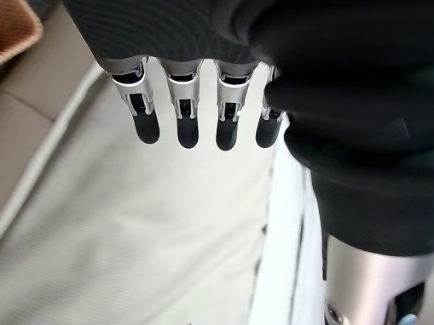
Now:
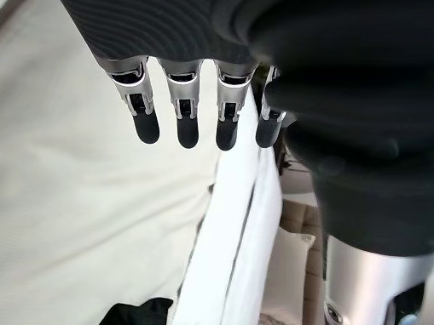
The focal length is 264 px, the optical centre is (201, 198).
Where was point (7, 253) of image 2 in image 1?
[103, 317]
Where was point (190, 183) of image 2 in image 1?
[246, 228]
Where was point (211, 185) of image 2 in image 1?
[264, 226]
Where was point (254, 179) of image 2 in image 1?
[302, 211]
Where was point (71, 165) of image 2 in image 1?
[149, 230]
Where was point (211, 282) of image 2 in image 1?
out of view
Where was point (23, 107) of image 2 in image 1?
[108, 184]
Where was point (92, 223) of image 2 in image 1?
[169, 281]
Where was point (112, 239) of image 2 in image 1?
[185, 294]
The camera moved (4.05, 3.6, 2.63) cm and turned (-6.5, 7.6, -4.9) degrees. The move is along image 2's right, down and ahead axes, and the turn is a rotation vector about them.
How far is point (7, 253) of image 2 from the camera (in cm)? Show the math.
Same point in image 1: (103, 317)
Lens distortion: small
Without the rotation = (103, 317) rotated by (6.5, -7.6, 4.9) degrees = (57, 278)
Shift in x = 57 - 7 = 50 px
Pixels from centre = 57 - 201 = -144 px
Depth = (focal length * move right - pixels from centre * move ahead) / shift = (264 * 4.05 - (-144) * 2.63) / 50 = (1069.2 - (-378.72)) / 50 = 1447.92 / 50 = 29.0 cm
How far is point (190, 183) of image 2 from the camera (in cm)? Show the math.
Same point in image 1: (246, 228)
Lens distortion: small
Without the rotation = (246, 228) rotated by (6.5, -7.6, 4.9) degrees = (209, 200)
Shift in x = 209 - 190 = 19 px
Pixels from centre = 209 - 201 = 8 px
Depth = (focal length * move right - pixels from centre * move ahead) / shift = (264 * 4.05 - 8 * 2.63) / 19 = (1069.2 - 21.04) / 19 = 1048.16 / 19 = 55.2 cm
